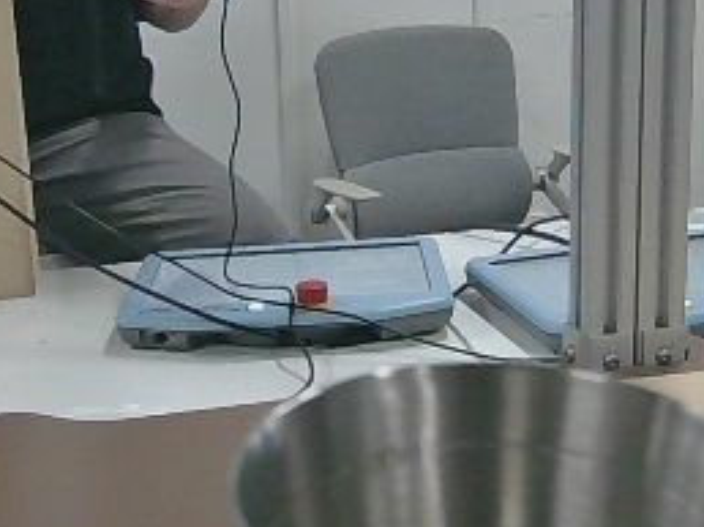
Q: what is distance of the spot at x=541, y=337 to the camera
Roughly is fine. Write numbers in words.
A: forty-two inches
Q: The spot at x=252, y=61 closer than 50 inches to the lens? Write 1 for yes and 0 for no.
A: 0
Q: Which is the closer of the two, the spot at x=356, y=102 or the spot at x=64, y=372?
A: the spot at x=64, y=372
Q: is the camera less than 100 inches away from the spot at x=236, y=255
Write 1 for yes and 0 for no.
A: 1
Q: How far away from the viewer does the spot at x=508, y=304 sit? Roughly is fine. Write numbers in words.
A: forty-four inches
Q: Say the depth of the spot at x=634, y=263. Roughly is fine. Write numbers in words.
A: twenty-eight inches
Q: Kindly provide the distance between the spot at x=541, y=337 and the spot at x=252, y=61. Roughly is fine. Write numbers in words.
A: sixty-four inches
